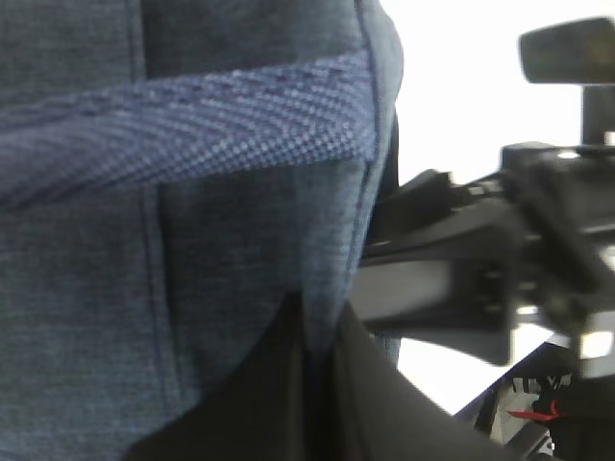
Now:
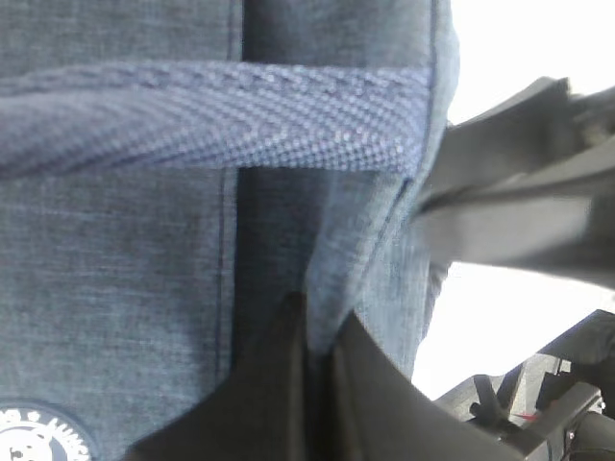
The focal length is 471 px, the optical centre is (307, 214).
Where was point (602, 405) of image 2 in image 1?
[551, 446]
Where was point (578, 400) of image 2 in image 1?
[525, 444]
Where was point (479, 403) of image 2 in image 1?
hidden
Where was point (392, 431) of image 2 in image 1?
on the gripper
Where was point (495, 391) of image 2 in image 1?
hidden
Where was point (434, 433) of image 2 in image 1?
on the gripper
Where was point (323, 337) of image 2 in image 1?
on the gripper
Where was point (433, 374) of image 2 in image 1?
hidden
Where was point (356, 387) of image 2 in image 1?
on the gripper
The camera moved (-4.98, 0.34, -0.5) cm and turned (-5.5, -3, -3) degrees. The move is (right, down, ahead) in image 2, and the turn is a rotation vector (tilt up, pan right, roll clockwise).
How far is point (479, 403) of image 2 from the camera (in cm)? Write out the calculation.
Same point in image 1: hidden, so can't triangulate
Depth ≈ 158.6 cm
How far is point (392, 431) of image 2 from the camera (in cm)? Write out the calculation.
Same point in image 1: it moves with the camera, so can't triangulate
Depth ≈ 6.3 cm
